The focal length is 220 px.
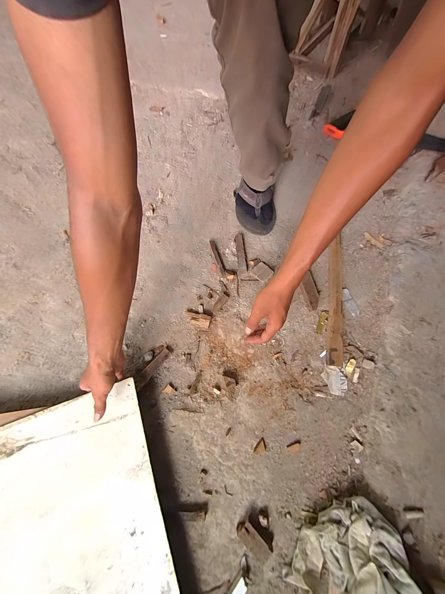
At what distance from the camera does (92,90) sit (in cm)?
17.0

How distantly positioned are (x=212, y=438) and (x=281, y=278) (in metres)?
0.37

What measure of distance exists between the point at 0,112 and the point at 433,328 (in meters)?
1.55

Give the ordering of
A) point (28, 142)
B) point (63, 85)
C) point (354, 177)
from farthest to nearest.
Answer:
point (28, 142), point (354, 177), point (63, 85)

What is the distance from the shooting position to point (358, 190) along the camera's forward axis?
27.0cm

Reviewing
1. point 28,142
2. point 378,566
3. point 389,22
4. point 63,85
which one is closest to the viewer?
point 63,85

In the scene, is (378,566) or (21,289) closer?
(378,566)

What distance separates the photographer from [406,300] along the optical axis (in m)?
0.51

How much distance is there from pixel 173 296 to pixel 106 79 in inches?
17.31

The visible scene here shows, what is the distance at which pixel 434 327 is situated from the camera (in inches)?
19.02

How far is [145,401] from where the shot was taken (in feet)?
1.62

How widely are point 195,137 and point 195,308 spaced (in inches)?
24.60

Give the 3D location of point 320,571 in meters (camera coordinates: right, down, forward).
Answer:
(0.172, 0.483, 0.384)

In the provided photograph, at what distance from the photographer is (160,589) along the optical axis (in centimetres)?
36.8

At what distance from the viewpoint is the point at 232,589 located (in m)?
0.38

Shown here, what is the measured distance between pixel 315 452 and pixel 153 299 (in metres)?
0.50

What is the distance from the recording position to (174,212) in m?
0.67

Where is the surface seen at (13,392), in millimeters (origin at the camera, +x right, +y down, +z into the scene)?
(-498, 228, 519)

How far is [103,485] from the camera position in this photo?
41.0 centimetres

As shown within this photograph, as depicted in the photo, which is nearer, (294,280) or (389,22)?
(294,280)

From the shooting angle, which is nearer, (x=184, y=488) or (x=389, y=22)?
(x=184, y=488)

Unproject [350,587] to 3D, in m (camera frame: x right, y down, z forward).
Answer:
(0.211, 0.478, 0.359)

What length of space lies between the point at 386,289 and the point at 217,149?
66.0 centimetres
